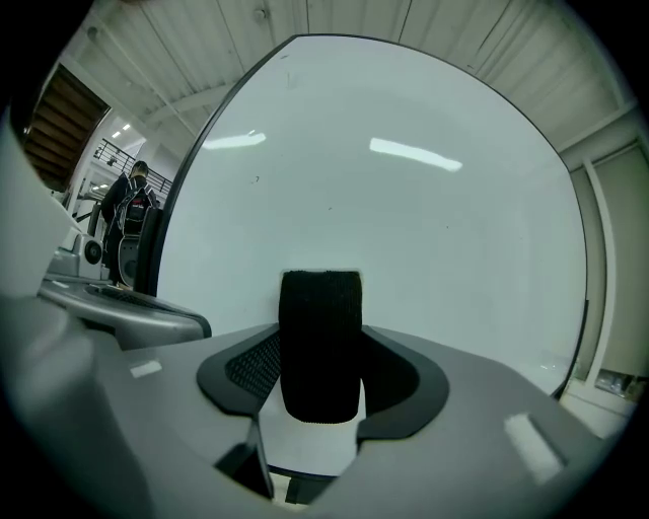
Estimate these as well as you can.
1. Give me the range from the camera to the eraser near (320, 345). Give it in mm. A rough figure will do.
84
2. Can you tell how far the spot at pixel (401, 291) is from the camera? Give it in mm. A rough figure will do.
116
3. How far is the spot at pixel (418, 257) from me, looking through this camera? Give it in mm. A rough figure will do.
117
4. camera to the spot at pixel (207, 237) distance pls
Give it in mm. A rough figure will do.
125
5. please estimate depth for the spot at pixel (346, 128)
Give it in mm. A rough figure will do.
129
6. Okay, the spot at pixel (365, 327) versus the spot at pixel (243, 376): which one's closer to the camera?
spot at pixel (243, 376)
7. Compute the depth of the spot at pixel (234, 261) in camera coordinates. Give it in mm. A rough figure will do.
122
